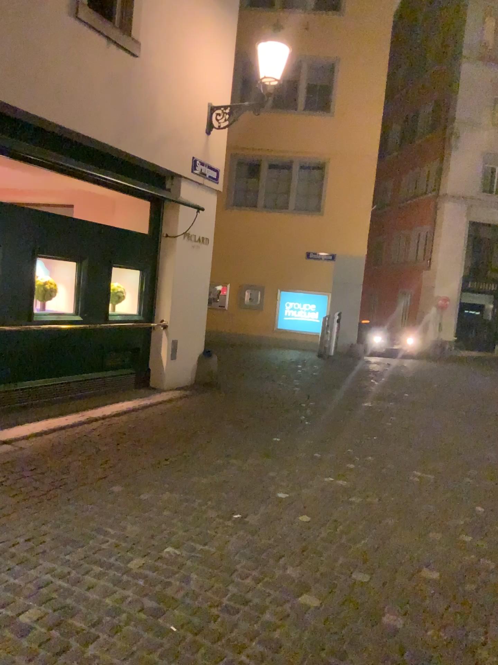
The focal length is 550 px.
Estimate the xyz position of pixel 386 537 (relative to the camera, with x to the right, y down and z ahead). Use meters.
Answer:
(0.89, 1.37, 3.56)

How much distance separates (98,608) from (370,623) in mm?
1286

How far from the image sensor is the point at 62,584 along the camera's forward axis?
275cm

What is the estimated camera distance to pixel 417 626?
265 cm

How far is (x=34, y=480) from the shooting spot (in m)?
4.13

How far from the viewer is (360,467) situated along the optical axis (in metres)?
4.85

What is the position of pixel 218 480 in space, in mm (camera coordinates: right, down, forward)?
(-240, 1234, 4387)

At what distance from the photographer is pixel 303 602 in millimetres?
2736

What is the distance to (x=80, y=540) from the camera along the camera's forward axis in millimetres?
3225

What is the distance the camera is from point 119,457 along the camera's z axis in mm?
4832

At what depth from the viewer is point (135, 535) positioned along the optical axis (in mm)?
3330

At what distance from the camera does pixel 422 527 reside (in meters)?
3.78

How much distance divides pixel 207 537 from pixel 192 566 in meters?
0.36

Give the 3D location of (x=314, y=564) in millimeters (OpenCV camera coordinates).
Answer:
(374, 1354, 3135)
